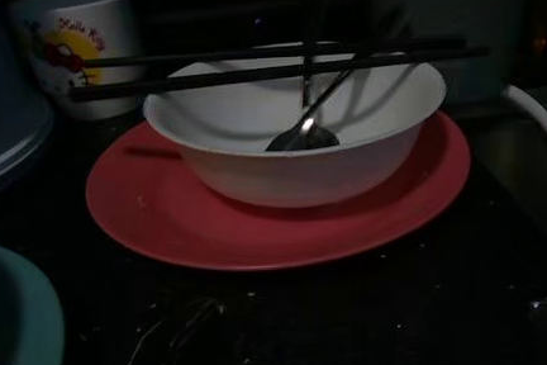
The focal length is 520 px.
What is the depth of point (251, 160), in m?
0.23
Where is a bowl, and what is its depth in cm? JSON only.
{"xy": [220, 127], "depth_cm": 31.5}
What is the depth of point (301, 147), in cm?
29.8
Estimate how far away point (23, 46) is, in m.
0.38
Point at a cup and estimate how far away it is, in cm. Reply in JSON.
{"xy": [72, 25], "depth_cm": 36.0}
